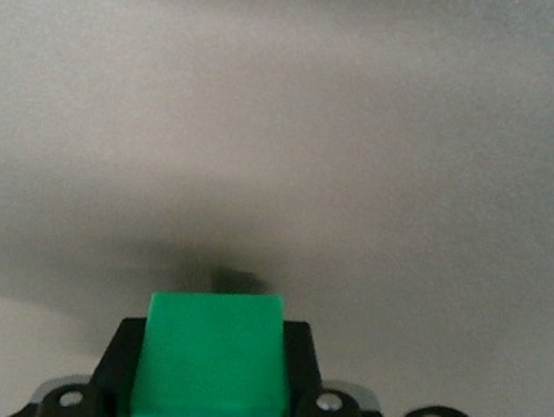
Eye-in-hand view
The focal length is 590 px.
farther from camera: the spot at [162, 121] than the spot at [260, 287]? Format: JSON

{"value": false}

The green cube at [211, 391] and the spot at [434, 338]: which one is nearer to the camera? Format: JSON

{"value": "green cube at [211, 391]"}

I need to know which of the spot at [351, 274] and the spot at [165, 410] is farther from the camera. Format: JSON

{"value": "spot at [351, 274]"}

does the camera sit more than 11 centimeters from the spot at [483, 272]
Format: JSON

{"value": true}

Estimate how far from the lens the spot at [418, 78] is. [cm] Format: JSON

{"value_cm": 12.9}

